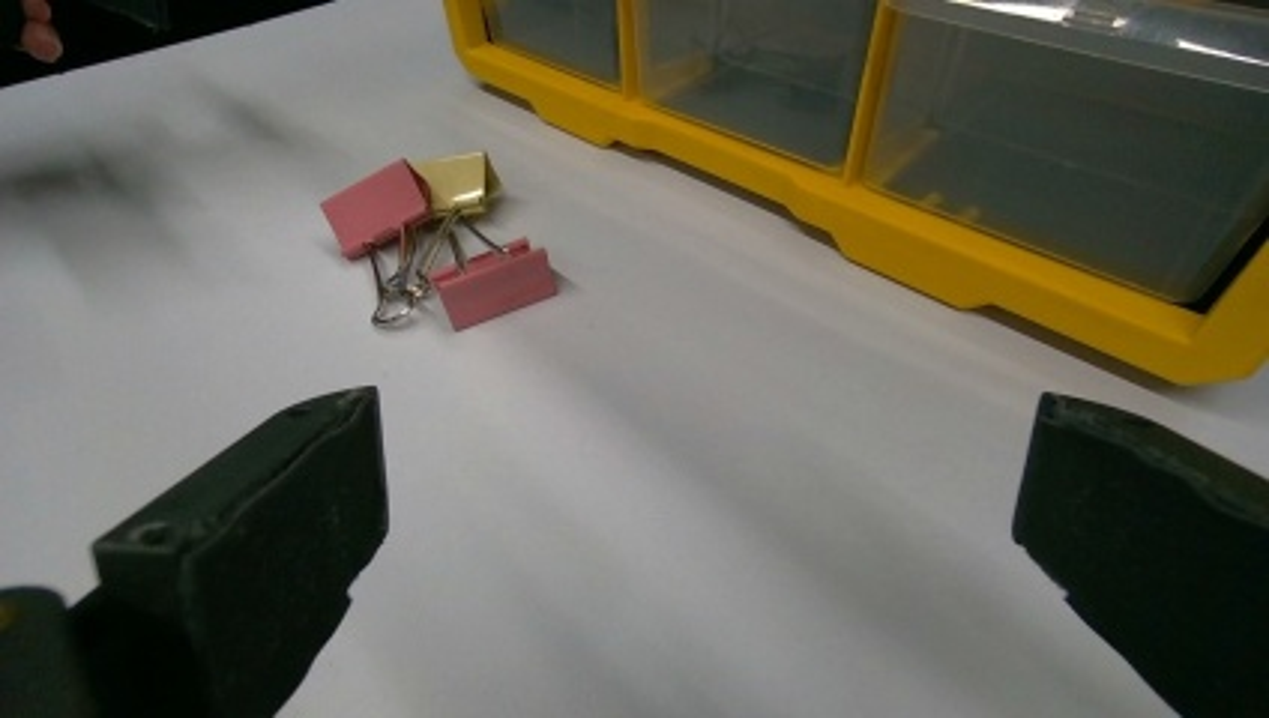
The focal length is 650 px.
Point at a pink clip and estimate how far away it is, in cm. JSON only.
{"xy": [381, 204], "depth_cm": 26.9}
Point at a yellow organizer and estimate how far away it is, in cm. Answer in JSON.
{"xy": [917, 118], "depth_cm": 22.1}
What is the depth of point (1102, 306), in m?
0.20
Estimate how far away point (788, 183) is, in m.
0.26
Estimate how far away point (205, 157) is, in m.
0.35
